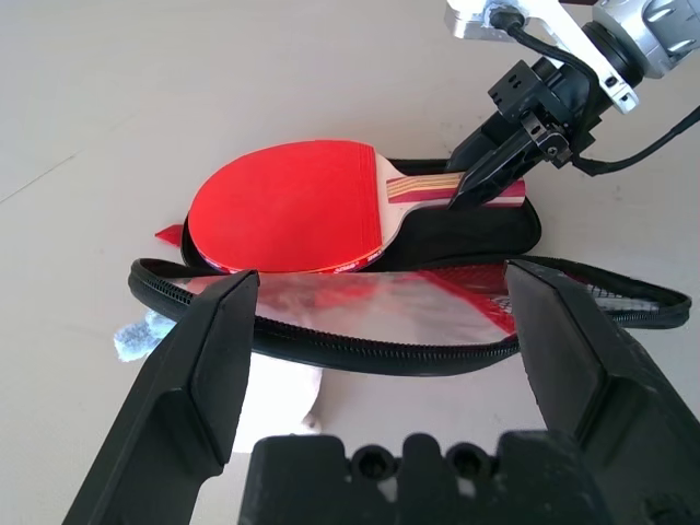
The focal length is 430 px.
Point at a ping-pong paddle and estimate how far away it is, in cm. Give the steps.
Position in the image: (314, 205)
Edges: (191, 206), (433, 206)
Size in pixels = 433 − 191 = 242 px
True size ≈ 19.3 cm
Distance = focal length × true size / size in pixels = 430 × 19.3 / 242 = 34.3 cm
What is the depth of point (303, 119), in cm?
46.3
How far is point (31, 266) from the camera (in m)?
0.33
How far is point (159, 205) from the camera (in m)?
0.37
